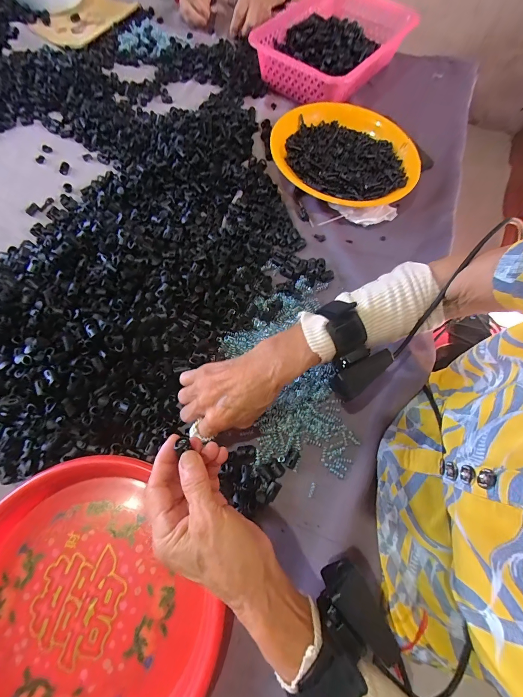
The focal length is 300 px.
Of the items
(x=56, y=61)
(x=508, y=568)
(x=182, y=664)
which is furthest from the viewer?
(x=56, y=61)

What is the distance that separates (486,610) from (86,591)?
347mm

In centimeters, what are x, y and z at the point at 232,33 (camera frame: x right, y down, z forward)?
(-6.3, -68.6, 65.3)

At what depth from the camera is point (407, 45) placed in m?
1.109

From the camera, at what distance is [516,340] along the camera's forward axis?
0.257m

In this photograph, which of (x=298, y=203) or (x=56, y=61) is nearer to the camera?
(x=298, y=203)

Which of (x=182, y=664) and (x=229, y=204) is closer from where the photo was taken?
(x=182, y=664)

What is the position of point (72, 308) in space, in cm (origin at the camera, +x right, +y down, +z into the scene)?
(-22.9, -4.8, 36.4)

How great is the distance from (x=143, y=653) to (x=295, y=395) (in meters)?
0.285

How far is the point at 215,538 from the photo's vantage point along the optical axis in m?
0.206

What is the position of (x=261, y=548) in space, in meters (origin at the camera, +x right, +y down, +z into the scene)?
(0.000, 0.151, 0.227)

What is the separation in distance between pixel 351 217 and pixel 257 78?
1.217 ft

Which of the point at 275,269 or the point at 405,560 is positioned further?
the point at 275,269

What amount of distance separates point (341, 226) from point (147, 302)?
0.323 m

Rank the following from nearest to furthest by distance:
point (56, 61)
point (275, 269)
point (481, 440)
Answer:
point (481, 440) → point (275, 269) → point (56, 61)

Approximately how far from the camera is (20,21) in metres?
0.626

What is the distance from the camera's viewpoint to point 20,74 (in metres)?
0.562

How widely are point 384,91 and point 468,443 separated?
74.8 cm

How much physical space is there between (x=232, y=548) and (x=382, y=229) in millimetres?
485

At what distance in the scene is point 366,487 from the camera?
1.108 feet

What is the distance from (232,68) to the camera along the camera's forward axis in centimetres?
59.2

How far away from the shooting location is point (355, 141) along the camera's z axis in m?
0.520

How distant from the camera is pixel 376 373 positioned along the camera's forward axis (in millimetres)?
328
